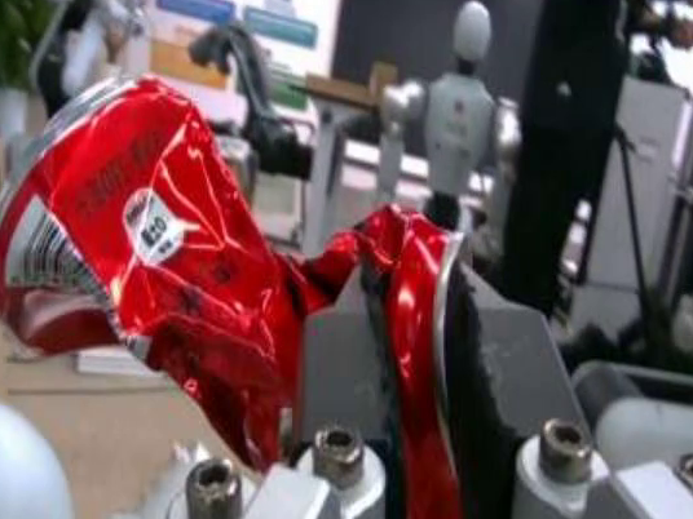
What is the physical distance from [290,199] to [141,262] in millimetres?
3652

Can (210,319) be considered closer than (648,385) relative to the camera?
Yes

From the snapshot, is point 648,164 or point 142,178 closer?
point 142,178

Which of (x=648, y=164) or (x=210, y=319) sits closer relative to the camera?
(x=210, y=319)

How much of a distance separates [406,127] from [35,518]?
8.011 ft

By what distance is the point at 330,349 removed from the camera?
10.6cm

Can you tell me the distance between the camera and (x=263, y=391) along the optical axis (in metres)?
0.13

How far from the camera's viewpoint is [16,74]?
9.869ft

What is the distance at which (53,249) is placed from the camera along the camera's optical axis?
0.424 feet

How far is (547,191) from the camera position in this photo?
1.83m

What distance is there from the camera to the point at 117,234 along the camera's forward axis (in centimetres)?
13.0

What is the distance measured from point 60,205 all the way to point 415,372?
0.249 feet

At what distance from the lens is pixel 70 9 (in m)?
3.07

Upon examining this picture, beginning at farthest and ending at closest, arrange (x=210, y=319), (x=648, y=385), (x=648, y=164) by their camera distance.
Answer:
(x=648, y=164) → (x=648, y=385) → (x=210, y=319)

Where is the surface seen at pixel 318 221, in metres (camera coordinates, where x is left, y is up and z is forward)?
(0.137, 0.141, 3.163)

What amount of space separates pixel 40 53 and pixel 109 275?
328.1 centimetres

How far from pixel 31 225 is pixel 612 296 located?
2212mm

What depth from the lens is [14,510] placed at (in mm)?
244

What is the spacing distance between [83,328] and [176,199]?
1.18 inches

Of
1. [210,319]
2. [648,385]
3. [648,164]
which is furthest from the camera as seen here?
[648,164]

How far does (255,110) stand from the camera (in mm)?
3037

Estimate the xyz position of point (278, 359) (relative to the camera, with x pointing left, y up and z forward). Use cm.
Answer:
(1.4, -1.6, 13.0)

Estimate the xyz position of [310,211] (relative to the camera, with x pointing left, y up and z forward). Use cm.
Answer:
(17.6, 18.0, 317.2)
